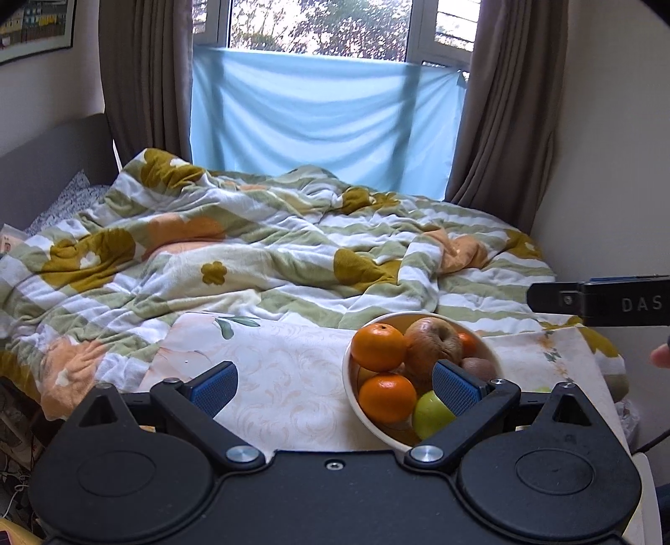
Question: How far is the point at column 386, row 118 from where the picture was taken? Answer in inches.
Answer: Roughly 49 inches

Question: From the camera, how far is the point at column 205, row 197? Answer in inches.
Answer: Roughly 32 inches

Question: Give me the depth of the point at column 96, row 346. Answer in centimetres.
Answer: Roughly 53 centimetres

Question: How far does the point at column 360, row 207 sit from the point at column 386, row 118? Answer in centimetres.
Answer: Roughly 53 centimetres

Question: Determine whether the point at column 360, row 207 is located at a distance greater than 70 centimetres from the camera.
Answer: Yep

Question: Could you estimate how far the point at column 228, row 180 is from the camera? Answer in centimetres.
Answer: Roughly 99 centimetres

